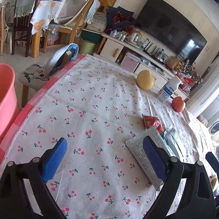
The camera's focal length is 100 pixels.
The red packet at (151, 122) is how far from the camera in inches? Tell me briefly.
Estimated at 10.5 inches.
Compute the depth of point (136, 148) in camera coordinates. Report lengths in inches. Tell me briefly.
Maybe 8.0 inches.
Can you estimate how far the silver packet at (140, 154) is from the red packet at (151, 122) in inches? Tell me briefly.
~4.2 inches
